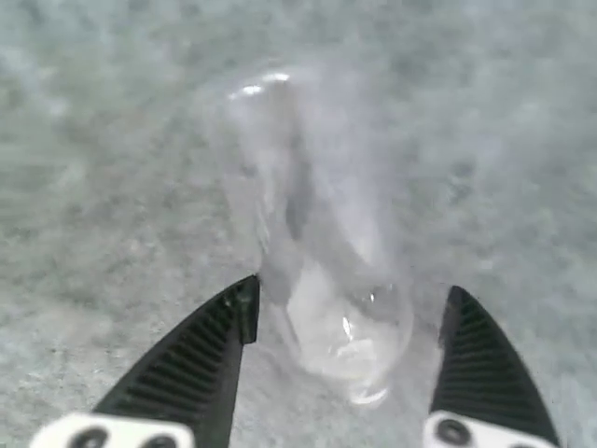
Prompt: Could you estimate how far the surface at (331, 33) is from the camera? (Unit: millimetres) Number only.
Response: 118

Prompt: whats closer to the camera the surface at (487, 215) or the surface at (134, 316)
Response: surface at (487, 215)

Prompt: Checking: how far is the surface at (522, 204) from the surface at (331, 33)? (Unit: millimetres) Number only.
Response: 82

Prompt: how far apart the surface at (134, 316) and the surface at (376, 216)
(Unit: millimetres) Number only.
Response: 99

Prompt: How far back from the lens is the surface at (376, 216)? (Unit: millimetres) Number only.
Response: 141

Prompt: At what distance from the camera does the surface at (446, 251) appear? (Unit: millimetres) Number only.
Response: 146

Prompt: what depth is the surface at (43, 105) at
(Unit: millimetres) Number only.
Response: 129

